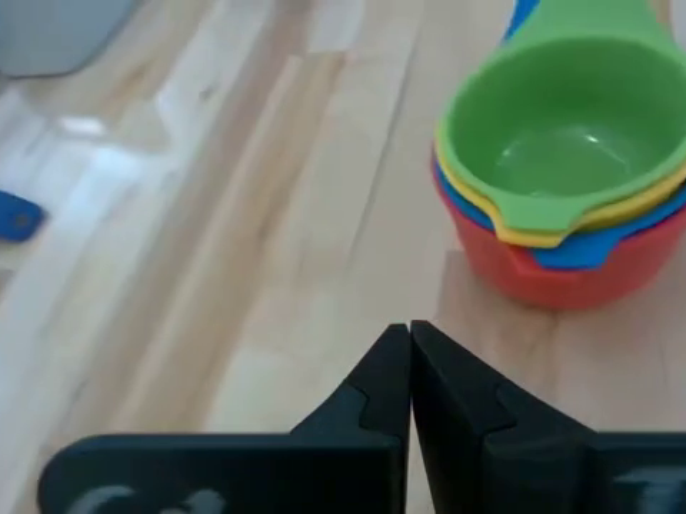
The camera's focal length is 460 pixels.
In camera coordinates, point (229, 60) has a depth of 13.4 inches.
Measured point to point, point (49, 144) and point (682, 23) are 16.5 inches apart.
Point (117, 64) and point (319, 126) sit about 9.3 inches from each other.
